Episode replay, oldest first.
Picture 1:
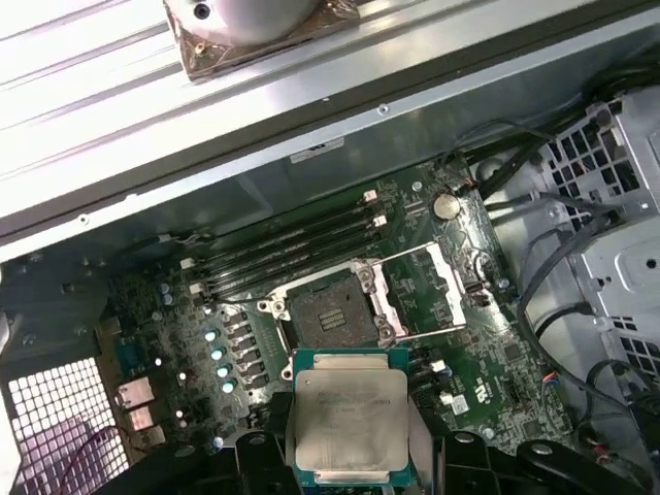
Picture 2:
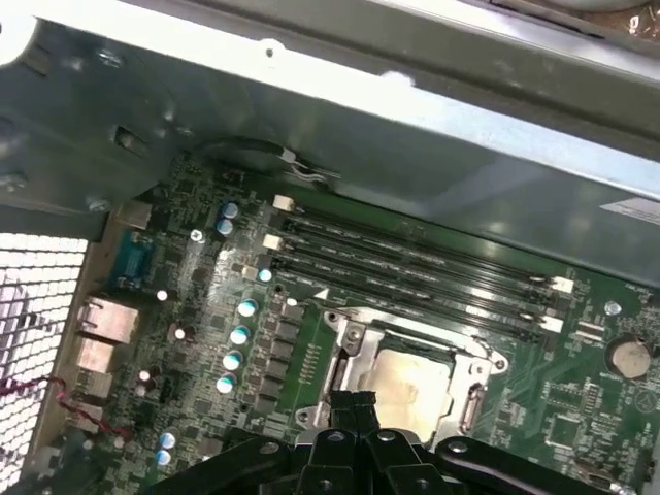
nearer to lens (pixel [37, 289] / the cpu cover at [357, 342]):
pixel [37, 289]
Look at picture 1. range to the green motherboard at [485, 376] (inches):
12.3
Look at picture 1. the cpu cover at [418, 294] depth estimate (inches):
12.5
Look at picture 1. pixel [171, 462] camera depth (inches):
4.0
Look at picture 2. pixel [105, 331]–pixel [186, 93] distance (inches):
4.8
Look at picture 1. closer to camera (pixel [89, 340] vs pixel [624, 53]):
pixel [624, 53]
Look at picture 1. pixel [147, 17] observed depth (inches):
14.4
